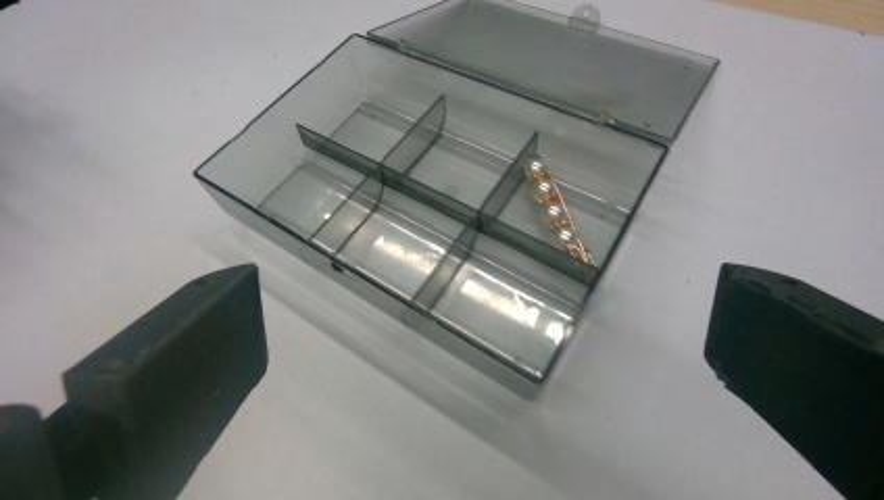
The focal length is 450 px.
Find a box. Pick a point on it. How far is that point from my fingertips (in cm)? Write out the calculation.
Where the fingertips would meet: pixel (476, 284), depth: about 11.2 cm
Box: pixel (488, 88), depth: about 23.1 cm
Ahead = object depth - fingertip depth = 23.1 - 11.2 = 11.9 cm
Right of the fingertips: about 1.6 cm
Down from the fingertips: about -9.1 cm
Total distance = sqrt(ahead^2 + right^2 + down^2) = sqrt(11.9^2 + 1.6^2 + (-9.1)^2) = 15.1 cm
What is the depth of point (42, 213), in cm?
26.6
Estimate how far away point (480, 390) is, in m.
0.192
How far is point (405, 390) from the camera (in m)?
0.195
